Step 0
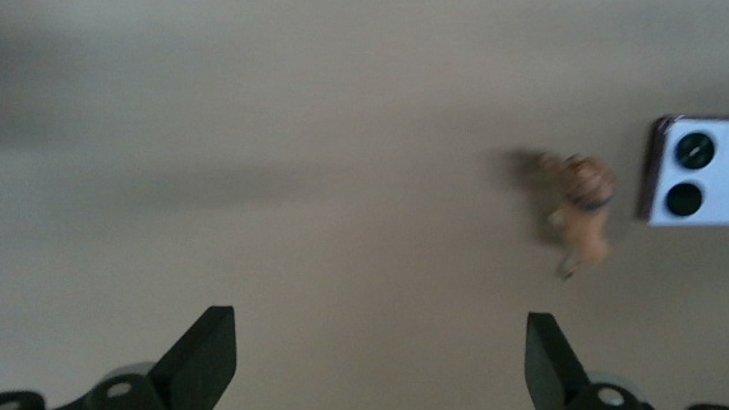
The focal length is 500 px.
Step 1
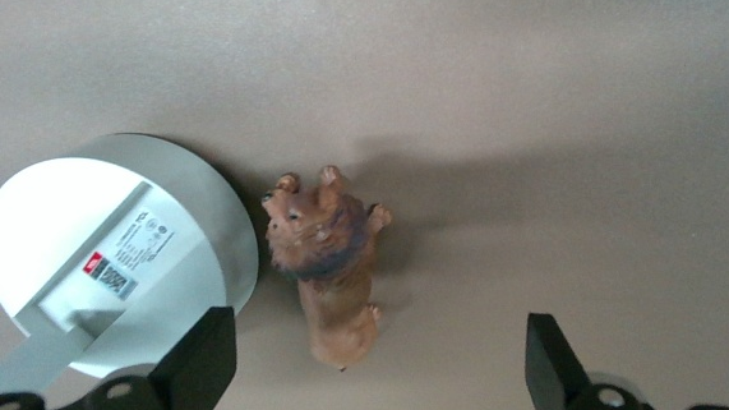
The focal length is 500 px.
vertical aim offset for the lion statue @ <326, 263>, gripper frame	2.5 cm up.
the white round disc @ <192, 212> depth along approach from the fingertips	5.0 cm.
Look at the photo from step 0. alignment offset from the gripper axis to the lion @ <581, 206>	12.0 cm to the right, then 1.4 cm up.
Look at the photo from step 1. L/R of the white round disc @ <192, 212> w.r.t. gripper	Left.
